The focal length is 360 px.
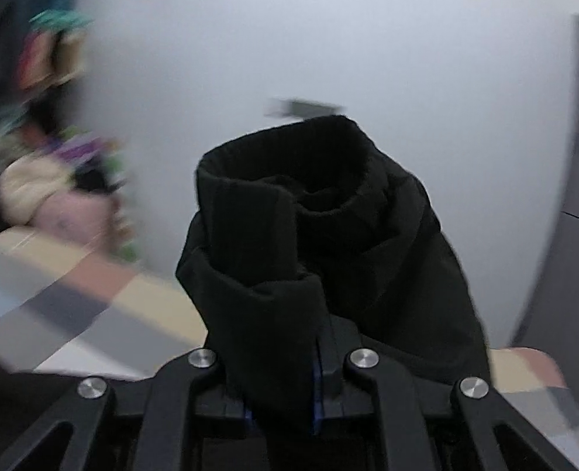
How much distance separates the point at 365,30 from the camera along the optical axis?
5.096ft

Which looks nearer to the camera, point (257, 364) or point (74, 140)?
point (257, 364)

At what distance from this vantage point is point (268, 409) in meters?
0.085

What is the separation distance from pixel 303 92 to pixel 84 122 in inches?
54.84

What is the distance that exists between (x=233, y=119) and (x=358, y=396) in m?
1.847

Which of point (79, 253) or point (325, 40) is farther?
point (325, 40)

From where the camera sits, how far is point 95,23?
1749 millimetres

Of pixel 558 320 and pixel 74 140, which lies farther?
pixel 74 140

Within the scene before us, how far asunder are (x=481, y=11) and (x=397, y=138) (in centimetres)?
85.0

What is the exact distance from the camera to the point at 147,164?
1.933 meters

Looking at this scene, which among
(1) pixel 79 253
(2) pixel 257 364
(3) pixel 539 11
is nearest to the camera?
(2) pixel 257 364

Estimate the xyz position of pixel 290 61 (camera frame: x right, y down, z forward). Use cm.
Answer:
(0.8, -87.1, 166.2)

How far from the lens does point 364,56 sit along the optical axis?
5.220ft

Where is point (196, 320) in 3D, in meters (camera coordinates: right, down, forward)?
(-0.218, 0.205, 0.814)

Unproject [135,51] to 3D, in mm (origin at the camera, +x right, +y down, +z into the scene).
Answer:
(-907, -1058, 1766)

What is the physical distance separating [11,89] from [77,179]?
67.3 centimetres

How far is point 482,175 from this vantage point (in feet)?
5.374

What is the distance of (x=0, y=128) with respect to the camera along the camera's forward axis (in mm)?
1525

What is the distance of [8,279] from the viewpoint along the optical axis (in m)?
0.724

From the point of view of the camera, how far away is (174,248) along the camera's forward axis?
2048 millimetres

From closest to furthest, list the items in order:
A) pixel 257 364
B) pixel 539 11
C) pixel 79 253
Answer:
1. pixel 257 364
2. pixel 79 253
3. pixel 539 11

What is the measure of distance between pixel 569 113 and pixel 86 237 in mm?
2663

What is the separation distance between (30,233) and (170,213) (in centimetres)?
101.7
